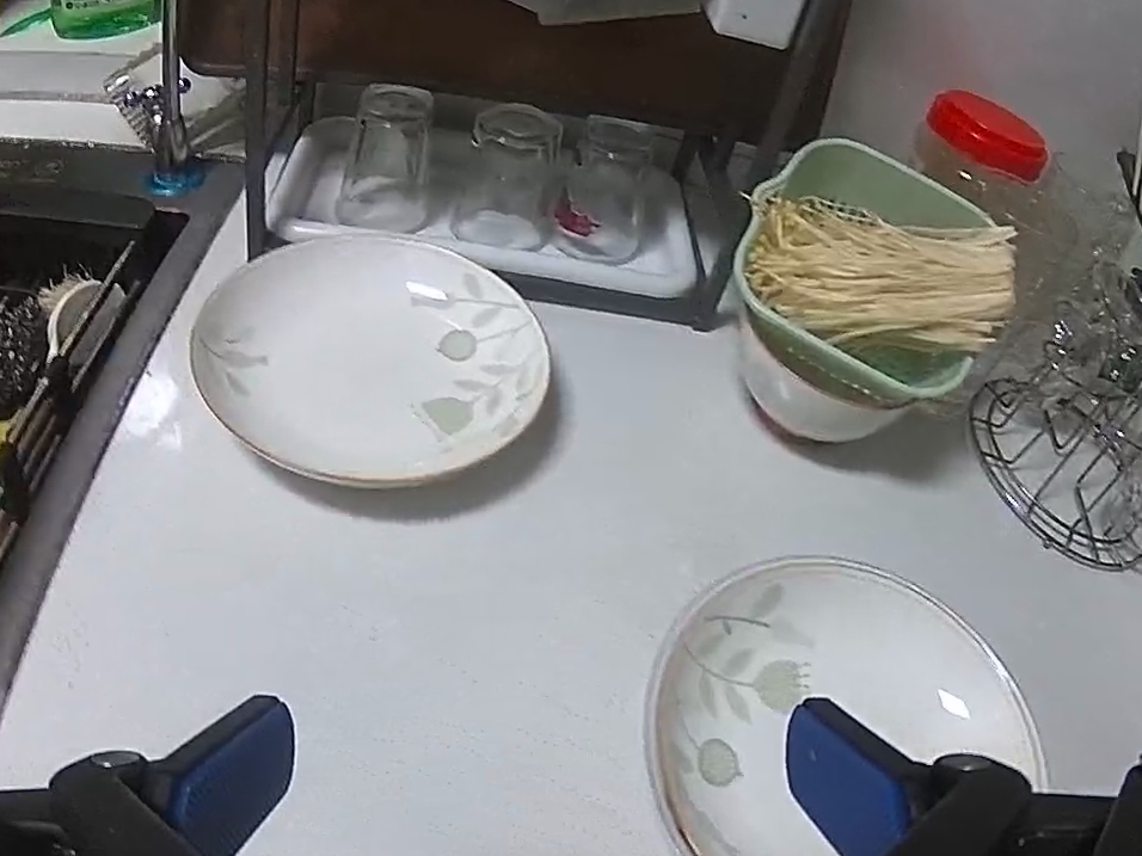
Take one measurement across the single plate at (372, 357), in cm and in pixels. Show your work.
Real size ~ 18.8 cm
Opposite edges: (189, 340), (552, 382)
Size in pixels = sqrt((552 - 189)**2 + (382 - 340)**2) = 365 px
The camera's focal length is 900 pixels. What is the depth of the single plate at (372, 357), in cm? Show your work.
Depth = focal length * real size / size in pixels = 900 * 18.8 / 365 = 46.4 cm
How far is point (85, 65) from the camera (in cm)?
58.4
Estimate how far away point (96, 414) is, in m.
0.42
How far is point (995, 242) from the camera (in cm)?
42.3
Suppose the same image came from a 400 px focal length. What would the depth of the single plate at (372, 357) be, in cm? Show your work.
Depth = focal length * real size / size in pixels = 400 * 18.8 / 365 = 20.6 cm
